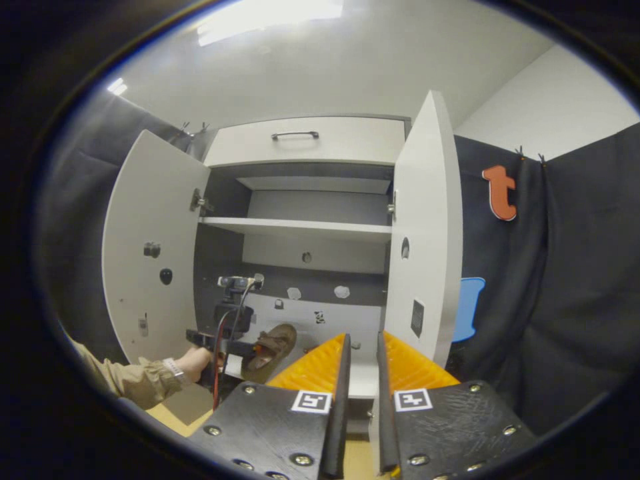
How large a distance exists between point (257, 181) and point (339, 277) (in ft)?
1.39

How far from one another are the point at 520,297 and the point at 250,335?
1044mm

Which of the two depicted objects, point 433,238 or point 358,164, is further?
point 358,164

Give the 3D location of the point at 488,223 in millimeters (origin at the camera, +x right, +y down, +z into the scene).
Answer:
(585, -72, 584)

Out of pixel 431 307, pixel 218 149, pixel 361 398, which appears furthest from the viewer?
pixel 218 149

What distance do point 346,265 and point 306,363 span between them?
22.69 inches

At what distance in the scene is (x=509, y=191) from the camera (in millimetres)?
584

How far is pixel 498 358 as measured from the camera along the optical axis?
1.703 ft

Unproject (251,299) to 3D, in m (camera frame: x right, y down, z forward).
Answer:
(-0.251, 0.232, 0.714)

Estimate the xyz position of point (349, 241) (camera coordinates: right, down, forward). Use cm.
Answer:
(9.2, 0.6, 67.7)

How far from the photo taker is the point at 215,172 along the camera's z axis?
0.50 metres

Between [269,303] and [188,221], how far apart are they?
418mm

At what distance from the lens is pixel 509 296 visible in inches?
21.14

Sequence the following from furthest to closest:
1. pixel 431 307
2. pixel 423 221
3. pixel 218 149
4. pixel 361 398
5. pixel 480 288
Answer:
pixel 480 288 → pixel 218 149 → pixel 361 398 → pixel 423 221 → pixel 431 307

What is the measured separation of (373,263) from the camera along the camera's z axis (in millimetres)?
655

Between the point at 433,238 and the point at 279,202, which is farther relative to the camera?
the point at 279,202

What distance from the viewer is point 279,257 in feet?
2.34

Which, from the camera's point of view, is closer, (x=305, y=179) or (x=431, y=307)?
(x=431, y=307)

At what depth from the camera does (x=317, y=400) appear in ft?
0.20

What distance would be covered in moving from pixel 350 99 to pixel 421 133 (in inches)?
64.05

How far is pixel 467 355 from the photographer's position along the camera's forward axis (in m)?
0.55

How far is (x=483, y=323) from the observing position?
0.55 m

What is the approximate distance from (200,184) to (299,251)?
39.1 centimetres
